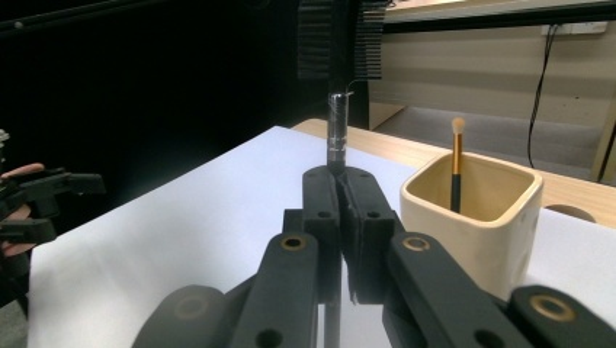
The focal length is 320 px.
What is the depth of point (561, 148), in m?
1.390
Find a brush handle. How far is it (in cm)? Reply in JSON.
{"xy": [456, 177], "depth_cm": 26.7}
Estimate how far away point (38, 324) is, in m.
0.363
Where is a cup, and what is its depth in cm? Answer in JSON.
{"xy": [485, 235], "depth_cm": 20.3}
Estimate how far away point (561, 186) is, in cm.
39.6
